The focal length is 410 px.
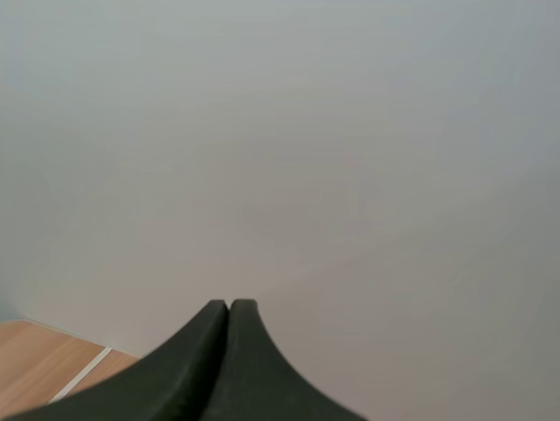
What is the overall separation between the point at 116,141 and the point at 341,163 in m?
0.27

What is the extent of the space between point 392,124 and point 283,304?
0.25 metres

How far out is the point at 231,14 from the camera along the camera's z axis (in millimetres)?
377

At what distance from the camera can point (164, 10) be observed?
39.9cm

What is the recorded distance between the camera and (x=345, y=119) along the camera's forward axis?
14.93 inches

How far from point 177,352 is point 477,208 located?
35.3 centimetres

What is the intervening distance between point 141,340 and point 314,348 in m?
0.28

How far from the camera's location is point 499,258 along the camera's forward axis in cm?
38.3

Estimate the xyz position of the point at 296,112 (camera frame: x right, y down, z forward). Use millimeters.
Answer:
(16, -93, 393)

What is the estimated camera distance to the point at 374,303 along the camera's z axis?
450mm

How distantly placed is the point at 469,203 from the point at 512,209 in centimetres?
3.6

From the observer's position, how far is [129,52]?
43.0 cm

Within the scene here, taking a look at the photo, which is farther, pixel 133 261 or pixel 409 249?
pixel 133 261

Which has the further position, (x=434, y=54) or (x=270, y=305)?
(x=270, y=305)

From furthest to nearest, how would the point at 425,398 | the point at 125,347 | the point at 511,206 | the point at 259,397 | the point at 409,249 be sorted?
the point at 125,347 > the point at 425,398 > the point at 409,249 > the point at 511,206 > the point at 259,397

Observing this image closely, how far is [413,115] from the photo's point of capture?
1.174 ft

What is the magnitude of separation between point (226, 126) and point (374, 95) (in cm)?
15.4

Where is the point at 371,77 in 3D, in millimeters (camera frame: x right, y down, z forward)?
(80, -116, 358)

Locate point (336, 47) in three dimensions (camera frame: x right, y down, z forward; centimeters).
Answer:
(4.9, -14.3, 35.7)

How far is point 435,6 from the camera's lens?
0.32 metres

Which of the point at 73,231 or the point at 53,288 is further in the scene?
the point at 53,288

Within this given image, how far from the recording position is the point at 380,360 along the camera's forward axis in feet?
1.57

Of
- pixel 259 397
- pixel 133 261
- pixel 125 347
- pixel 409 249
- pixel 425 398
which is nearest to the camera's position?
pixel 259 397
